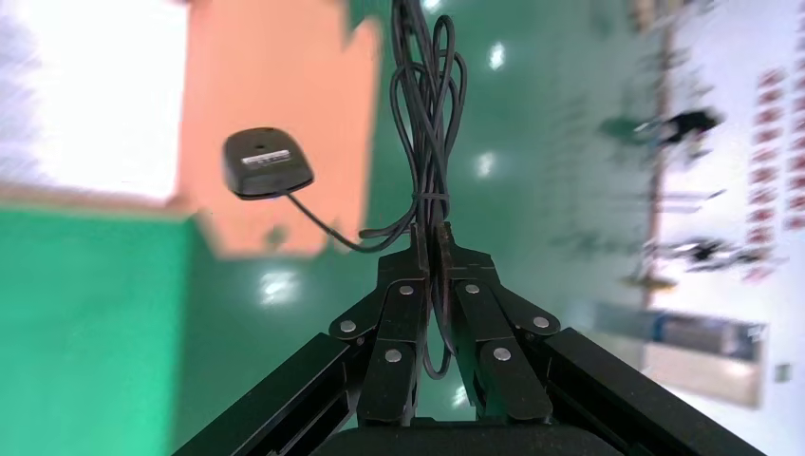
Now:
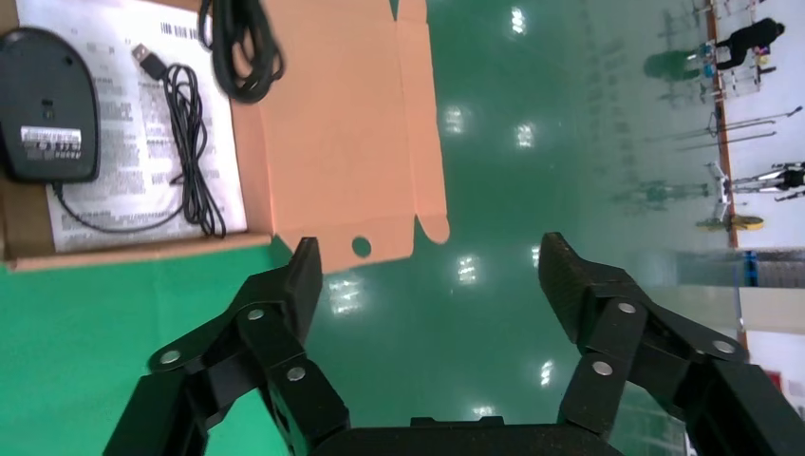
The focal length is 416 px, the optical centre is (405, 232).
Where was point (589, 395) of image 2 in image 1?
on the gripper
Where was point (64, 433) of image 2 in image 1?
out of view
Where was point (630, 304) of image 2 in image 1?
on the gripper
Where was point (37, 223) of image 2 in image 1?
out of view
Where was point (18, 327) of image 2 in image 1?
out of view
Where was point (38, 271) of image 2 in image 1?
out of view
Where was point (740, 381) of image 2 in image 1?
on the gripper
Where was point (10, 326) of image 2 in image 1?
out of view
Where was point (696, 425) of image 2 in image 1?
on the gripper
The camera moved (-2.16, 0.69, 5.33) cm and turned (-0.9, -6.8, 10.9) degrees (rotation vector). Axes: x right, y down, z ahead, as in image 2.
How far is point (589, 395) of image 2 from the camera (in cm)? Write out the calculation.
In image 1: it moves with the camera, so can't triangulate
Estimated depth ≈ 7.9 cm
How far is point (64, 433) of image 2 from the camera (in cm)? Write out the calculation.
In image 1: out of view, so can't triangulate
Estimated depth ≈ 29.9 cm
